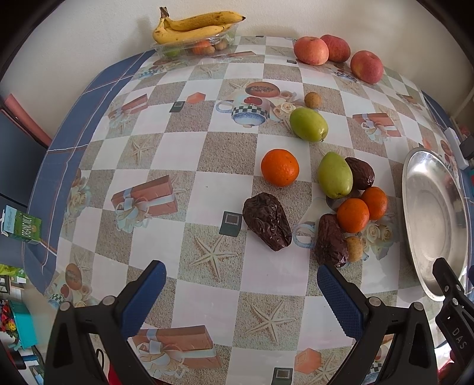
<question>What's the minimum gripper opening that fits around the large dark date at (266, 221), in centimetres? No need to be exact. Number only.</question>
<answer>3</answer>
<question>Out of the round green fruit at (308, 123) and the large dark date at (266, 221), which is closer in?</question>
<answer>large dark date</answer>
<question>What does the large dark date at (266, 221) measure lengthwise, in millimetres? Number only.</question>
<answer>53</answer>
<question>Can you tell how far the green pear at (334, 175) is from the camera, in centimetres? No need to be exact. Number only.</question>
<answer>16</answer>
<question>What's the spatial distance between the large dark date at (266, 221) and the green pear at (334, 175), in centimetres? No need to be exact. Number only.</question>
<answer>8</answer>
